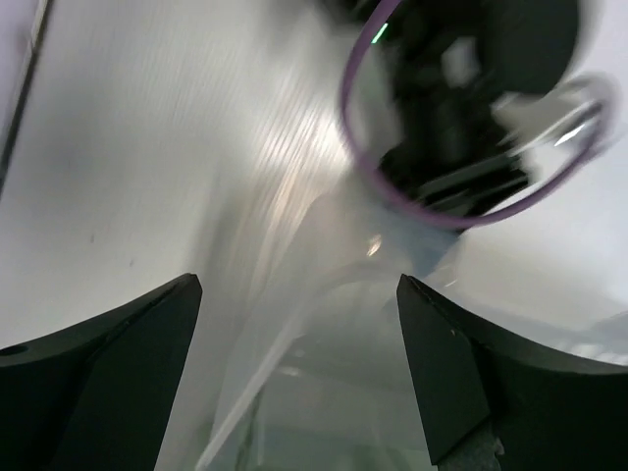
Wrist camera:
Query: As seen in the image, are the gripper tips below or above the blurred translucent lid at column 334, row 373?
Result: above
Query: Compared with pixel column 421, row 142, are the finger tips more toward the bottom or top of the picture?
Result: bottom
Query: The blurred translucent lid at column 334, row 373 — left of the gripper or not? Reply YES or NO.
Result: NO
